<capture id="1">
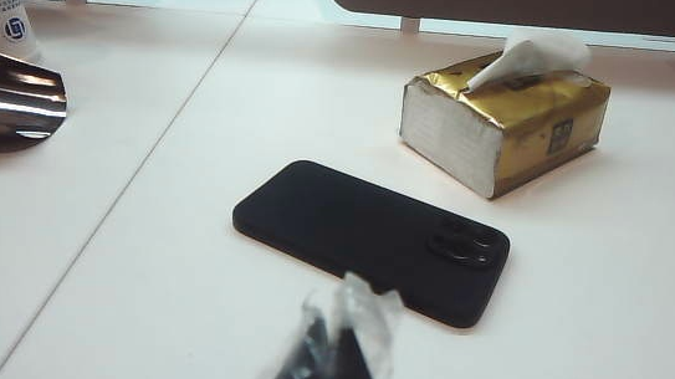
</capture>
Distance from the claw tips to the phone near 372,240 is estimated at 243 mm.
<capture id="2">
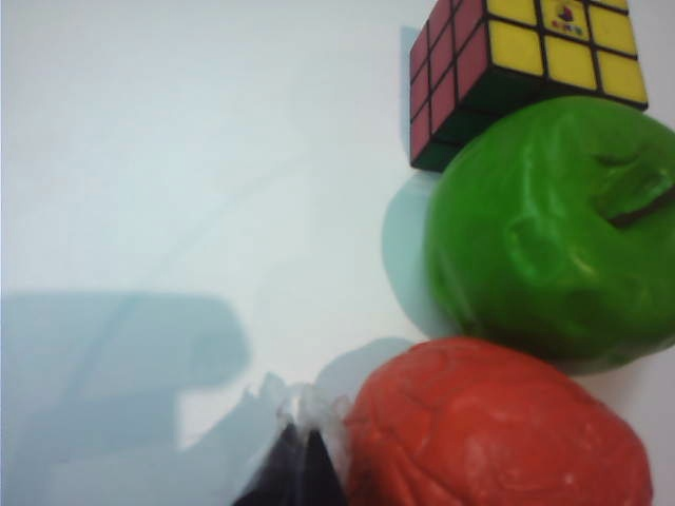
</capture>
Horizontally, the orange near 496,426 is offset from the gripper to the right.
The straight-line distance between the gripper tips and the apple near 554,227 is 75 mm.
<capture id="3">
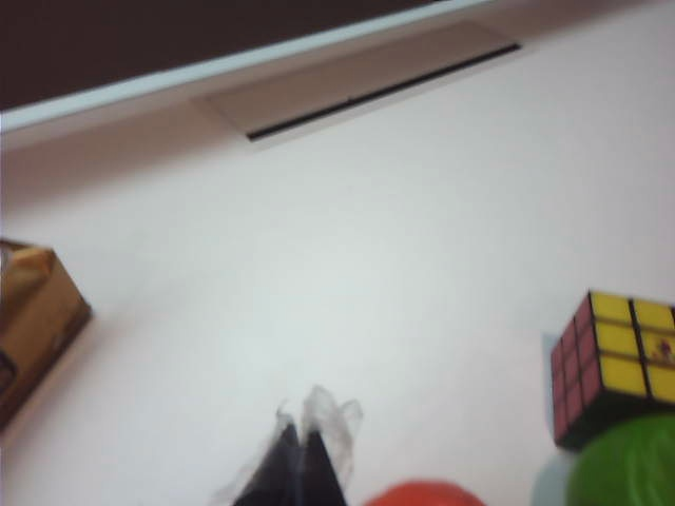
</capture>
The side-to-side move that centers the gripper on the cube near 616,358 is 123 mm right.
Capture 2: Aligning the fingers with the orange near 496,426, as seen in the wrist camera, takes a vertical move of 8 mm up.
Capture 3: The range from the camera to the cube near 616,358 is 205 mm.
